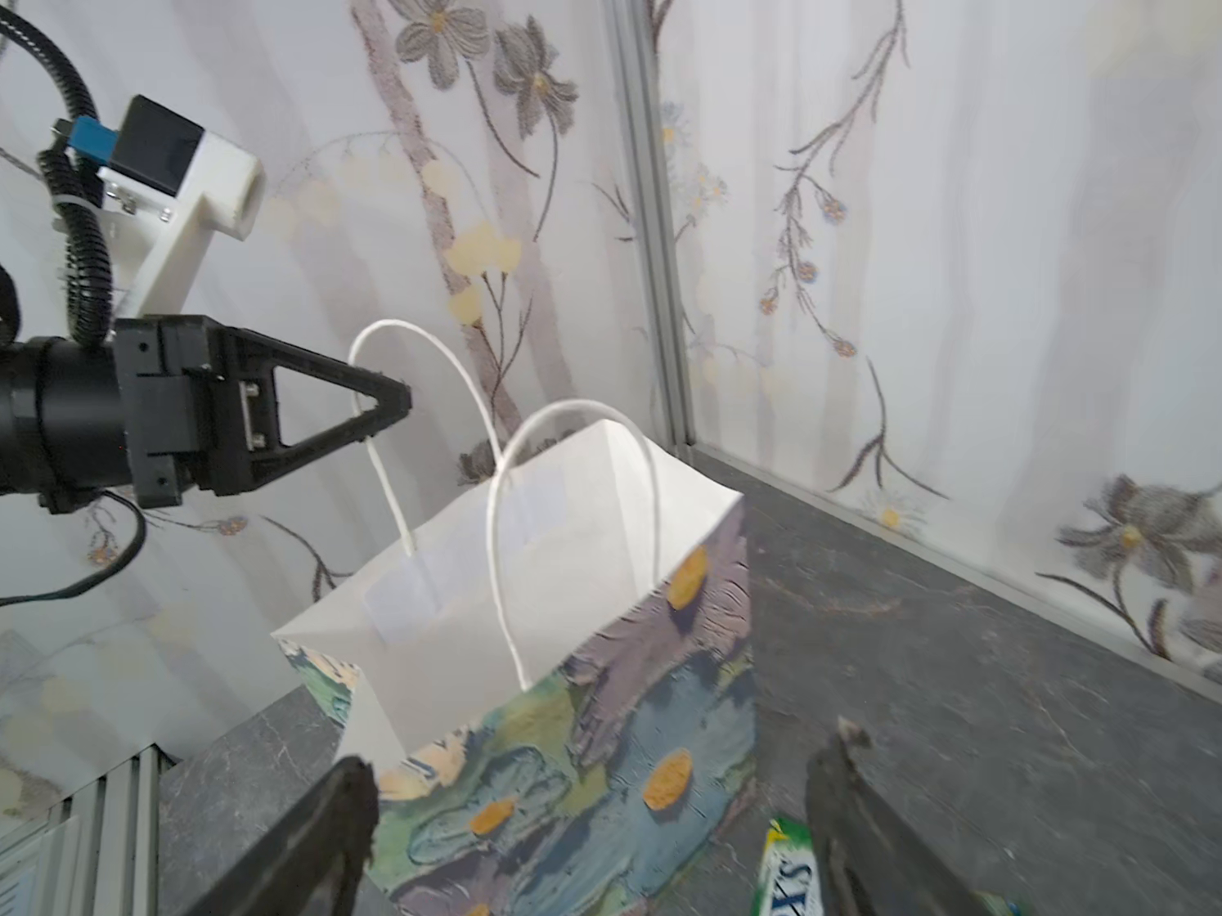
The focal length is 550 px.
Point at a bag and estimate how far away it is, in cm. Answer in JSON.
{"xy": [527, 856], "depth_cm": 25.2}
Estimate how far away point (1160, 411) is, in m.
0.395
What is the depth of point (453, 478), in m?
0.677
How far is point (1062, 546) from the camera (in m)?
0.483
